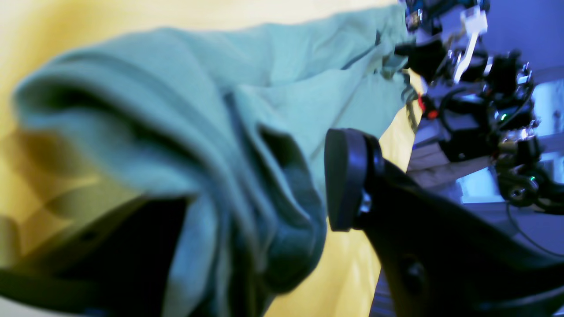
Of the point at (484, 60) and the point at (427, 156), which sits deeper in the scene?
The point at (427, 156)
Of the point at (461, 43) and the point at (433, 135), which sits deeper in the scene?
The point at (433, 135)
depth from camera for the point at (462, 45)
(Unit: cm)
Roughly 41.6 cm
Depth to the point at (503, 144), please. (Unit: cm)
Roughly 42.8 cm
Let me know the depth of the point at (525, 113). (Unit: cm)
Roughly 41.1 cm
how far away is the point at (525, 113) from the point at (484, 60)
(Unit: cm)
Roughly 11.7 cm
